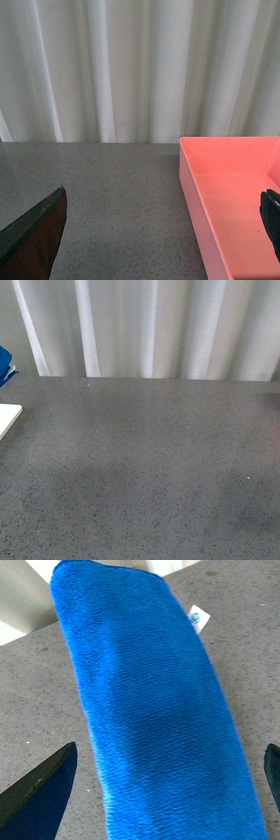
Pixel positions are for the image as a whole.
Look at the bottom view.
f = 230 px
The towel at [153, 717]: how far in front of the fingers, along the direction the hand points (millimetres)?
39
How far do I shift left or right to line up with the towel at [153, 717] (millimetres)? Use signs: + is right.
-5
